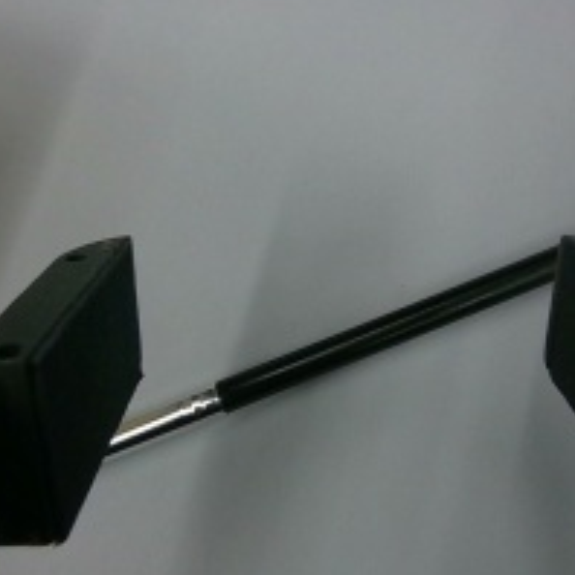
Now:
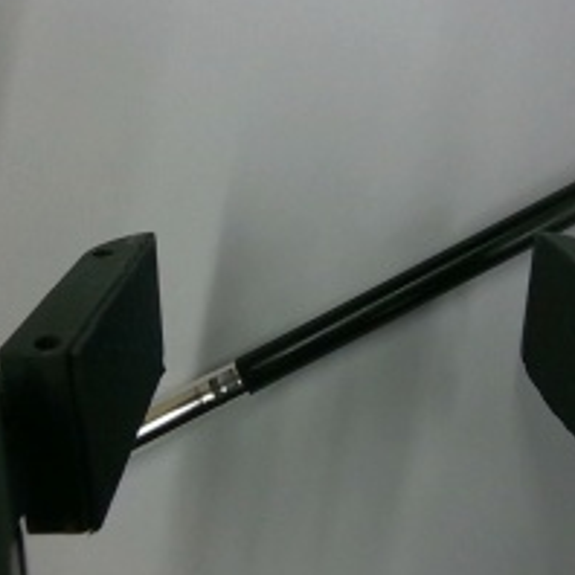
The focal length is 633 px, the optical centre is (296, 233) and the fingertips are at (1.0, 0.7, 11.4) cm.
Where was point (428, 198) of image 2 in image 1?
[394, 259]
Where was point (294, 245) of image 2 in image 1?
[281, 287]
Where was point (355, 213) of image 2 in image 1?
[335, 265]
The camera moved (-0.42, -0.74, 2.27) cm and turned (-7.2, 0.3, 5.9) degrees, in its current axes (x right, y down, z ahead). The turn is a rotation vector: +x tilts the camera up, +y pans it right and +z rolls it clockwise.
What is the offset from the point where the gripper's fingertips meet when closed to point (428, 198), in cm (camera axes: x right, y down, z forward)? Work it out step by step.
In image 1: (394, 259)
Lens distortion: small
Without the rotation = (394, 259) rotated by (7.2, -0.3, -5.9) degrees = (389, 169)
Disparity in x = 389 − 428 = -39 px
Pixels from centre = 389 − 296 = 93 px
Depth = (focal length × move right − pixels from centre × move ahead) ÷ disparity = (633 × (-0.42) − 93 × 2.27) ÷ (-39) = (-265.86 − 211.11) ÷ (-39) = -476.97 ÷ (-39) = 12.2 cm
Right of the camera = (x − centre x) × depth ÷ focal length = (428 − 296) × 12.2 ÷ 633 = 2.5 cm
Down from the camera = (y − centre y) × depth ÷ focal length = (198 − 233) × 12.2 ÷ 633 = -0.7 cm
Offset = (right, down, depth) − fingertips = (2.5, -0.7, 12.2) − (1.0, 0.7, 11.4) = (1.5, -1.4, 0.8) cm
If I closed now, would that point be between the fingertips? maybe
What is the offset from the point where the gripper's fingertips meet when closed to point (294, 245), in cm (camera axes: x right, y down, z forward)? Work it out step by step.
In image 1: (281, 287)
Lens distortion: small
Without the rotation = (281, 287) rotated by (7.2, -0.3, -5.9) degrees = (279, 209)
Disparity in y = 209 − 245 = -36 px
Pixels from centre = 209 − 233 = -24 px
Depth = (focal length × move down − pixels from centre × move ahead) ÷ disparity = (633 × (-0.74) − (-24) × 2.27) ÷ (-36) = (-468.42 − (-54.48)) ÷ (-36) = -413.94 ÷ (-36) = 11.5 cm
Right of the camera = (x − centre x) × depth ÷ focal length = (294 − 296) × 11.5 ÷ 633 = 0.0 cm
Down from the camera = (y − centre y) × depth ÷ focal length = (245 − 233) × 11.5 ÷ 633 = 0.2 cm
Offset = (right, down, depth) − fingertips = (0.0, 0.2, 11.5) − (1.0, 0.7, 11.4) = (-1.0, -0.5, 0.1) cm
If I closed now, would that point be between the fingertips? yes
